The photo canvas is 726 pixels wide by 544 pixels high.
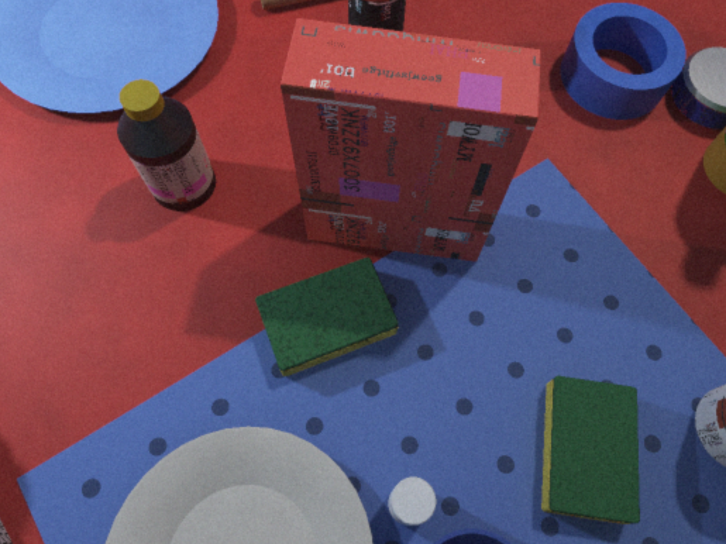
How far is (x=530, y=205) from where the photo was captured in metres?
0.588

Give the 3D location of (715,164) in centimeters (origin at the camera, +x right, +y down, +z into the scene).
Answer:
(34.5, -10.6, 58.9)

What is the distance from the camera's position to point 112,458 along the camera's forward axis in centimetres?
49.9

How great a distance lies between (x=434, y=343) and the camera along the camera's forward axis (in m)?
0.535

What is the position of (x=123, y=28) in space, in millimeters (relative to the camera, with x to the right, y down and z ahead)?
(-253, -259, 665)

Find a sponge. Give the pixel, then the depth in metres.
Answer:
(591, 451), 0.473 metres

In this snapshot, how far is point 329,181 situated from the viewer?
1.540 feet

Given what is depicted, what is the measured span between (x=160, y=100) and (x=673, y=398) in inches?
19.06

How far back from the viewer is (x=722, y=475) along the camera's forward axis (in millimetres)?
493

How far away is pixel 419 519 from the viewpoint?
0.434 metres

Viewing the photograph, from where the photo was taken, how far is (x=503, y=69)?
0.379 metres

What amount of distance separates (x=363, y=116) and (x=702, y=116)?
41.5 centimetres

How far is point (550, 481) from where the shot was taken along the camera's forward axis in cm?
46.8
